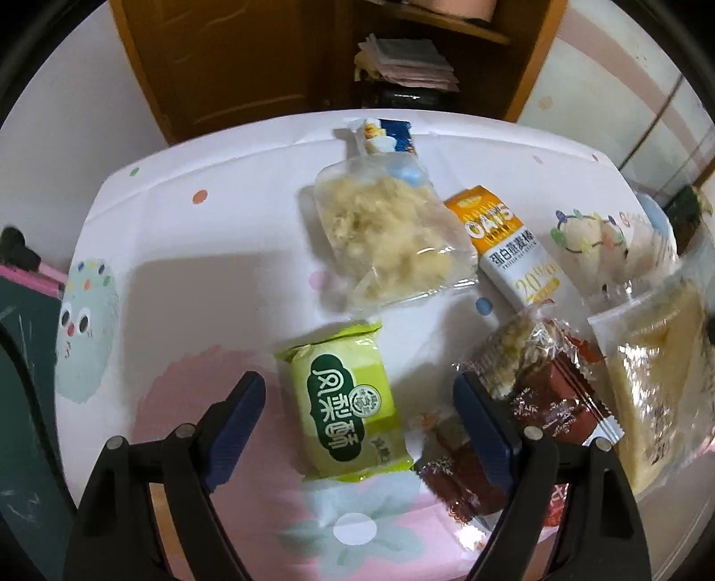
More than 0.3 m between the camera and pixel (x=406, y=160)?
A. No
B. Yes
A
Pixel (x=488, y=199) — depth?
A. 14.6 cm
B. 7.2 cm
A
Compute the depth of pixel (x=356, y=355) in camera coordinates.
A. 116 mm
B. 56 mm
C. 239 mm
A
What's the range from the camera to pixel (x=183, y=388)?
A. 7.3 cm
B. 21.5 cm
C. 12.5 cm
C
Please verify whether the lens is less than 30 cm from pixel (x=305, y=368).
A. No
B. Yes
B
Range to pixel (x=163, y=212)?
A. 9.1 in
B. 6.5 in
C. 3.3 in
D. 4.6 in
B
